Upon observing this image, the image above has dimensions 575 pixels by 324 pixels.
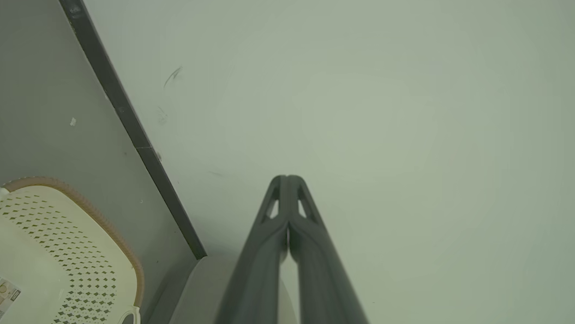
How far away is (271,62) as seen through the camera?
0.489 meters

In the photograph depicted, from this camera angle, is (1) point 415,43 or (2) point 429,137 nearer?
(1) point 415,43

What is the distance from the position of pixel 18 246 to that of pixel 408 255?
2.767 feet

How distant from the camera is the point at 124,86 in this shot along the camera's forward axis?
553 millimetres

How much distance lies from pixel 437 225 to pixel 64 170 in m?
0.825

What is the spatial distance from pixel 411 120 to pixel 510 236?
1.483ft

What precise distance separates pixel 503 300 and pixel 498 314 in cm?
9.4

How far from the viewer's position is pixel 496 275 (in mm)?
757

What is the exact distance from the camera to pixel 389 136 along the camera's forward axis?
550 millimetres

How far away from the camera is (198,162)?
653 millimetres

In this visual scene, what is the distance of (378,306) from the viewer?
94.0 cm

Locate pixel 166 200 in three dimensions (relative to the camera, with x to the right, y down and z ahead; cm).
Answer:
(-33.5, 10.7, 73.9)

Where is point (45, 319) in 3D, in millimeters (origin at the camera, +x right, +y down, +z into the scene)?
(-389, 254, 415)

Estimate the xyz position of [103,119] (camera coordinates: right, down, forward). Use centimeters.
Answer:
(-39.1, -9.0, 55.3)

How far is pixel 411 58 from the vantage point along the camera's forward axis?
45.3 cm

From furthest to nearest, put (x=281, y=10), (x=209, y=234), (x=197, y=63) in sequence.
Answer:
(x=209, y=234) → (x=197, y=63) → (x=281, y=10)

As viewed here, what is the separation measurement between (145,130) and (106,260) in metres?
0.303

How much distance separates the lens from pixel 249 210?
2.397 feet

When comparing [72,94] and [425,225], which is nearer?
[72,94]

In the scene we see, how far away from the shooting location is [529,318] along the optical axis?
866 mm

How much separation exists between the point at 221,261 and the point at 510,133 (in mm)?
709

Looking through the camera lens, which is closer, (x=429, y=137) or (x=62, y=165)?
(x=62, y=165)

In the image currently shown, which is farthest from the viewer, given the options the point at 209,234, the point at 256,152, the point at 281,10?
the point at 209,234
